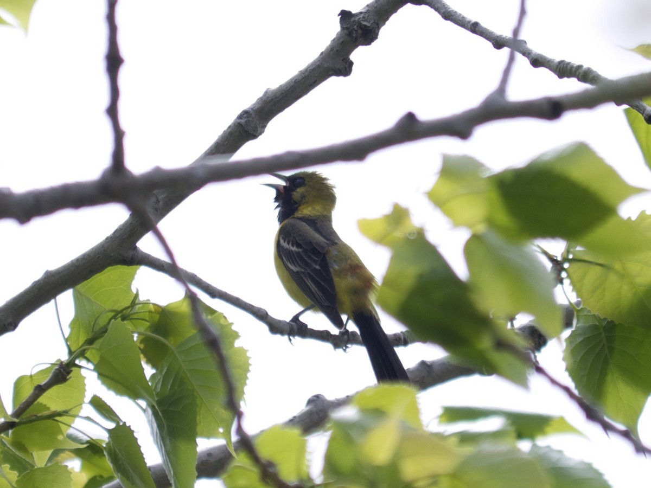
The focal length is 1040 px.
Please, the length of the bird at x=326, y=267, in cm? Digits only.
15.5

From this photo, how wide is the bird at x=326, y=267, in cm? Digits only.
5.2

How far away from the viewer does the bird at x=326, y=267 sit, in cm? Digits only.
67.1

